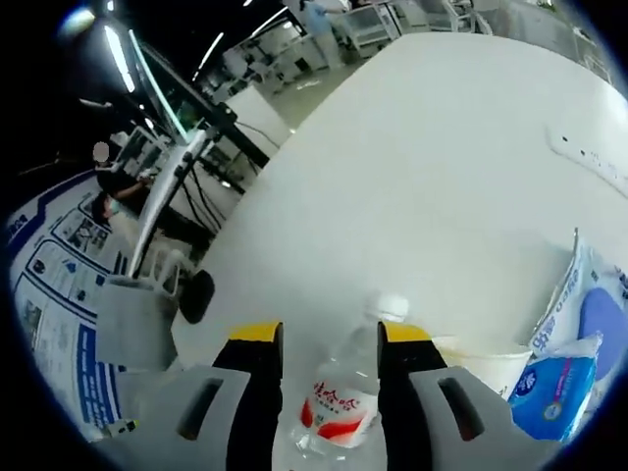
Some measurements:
Taking depth into account, the spot at (447, 72) and the spot at (337, 145) are 0.292 metres apart.
In this image, the depth of the spot at (337, 145) is roughly 0.305 metres.
The estimated depth of the spot at (447, 72) from the camera is 0.270 metres.
The range from the camera to the spot at (391, 246) is 0.189 metres.
Measured from the camera, the spot at (337, 97) is 0.401 metres away.
